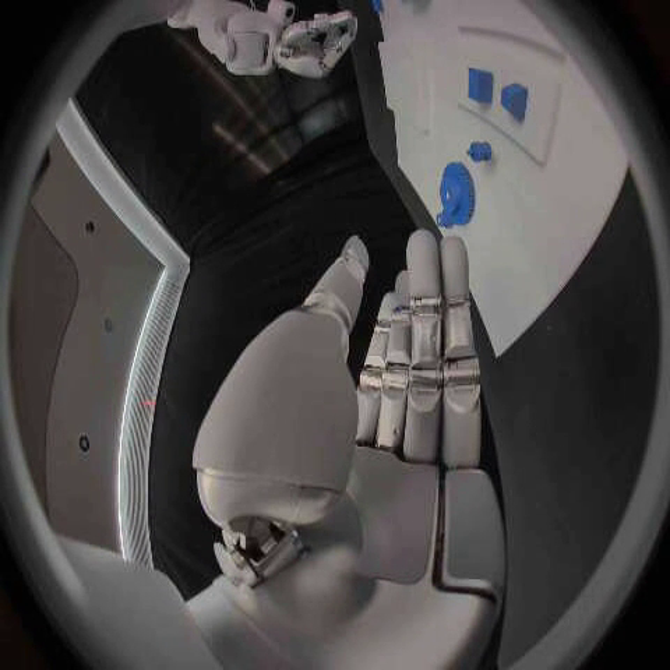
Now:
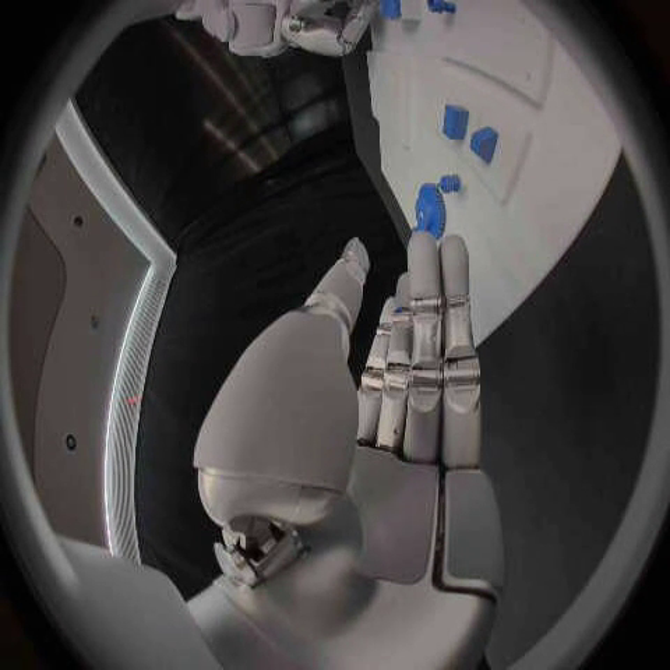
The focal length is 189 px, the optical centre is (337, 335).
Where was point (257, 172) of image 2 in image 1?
[268, 173]
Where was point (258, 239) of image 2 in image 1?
[271, 240]
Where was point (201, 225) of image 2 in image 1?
[214, 228]
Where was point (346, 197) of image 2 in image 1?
[360, 195]
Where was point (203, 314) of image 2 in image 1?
[216, 316]
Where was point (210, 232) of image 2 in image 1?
[222, 235]
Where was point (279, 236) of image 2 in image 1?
[292, 236]
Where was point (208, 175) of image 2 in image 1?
[220, 177]
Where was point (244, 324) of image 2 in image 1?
[258, 325]
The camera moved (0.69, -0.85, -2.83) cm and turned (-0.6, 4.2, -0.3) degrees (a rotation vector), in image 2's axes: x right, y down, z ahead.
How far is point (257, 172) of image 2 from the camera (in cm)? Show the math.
Same point in image 1: (268, 173)
Lens distortion: too large to triangulate
Depth by eye: about 112.5 cm
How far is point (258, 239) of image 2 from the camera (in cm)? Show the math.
Same point in image 1: (271, 240)
Lens distortion: too large to triangulate
Depth by eye: about 115.4 cm
